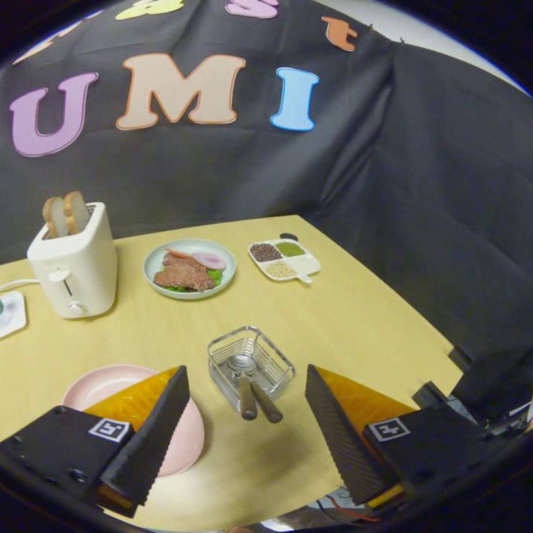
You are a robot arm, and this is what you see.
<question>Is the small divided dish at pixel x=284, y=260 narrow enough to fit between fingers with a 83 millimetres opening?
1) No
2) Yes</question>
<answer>1) No</answer>
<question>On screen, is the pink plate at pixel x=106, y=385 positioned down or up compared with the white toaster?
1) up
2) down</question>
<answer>2) down</answer>
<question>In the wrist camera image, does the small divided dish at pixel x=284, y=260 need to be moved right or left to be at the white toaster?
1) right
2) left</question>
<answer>2) left</answer>
